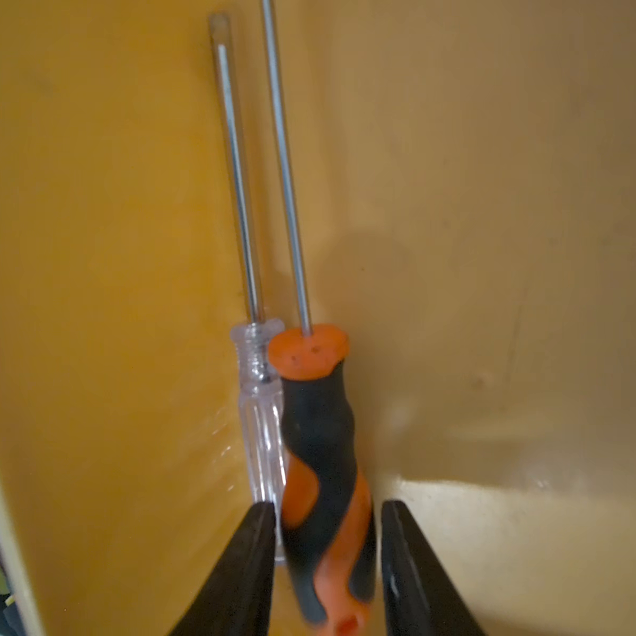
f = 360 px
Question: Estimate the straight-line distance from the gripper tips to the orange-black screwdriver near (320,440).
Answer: The straight-line distance between the gripper tips and the orange-black screwdriver near (320,440) is 1.1 inches.

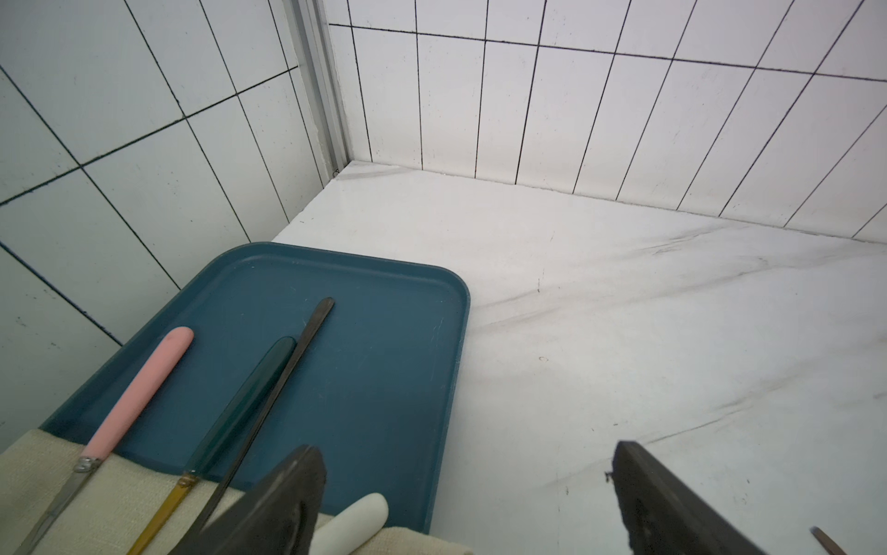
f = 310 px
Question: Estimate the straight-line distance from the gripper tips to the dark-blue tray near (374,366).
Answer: The straight-line distance between the gripper tips and the dark-blue tray near (374,366) is 5.5 inches.

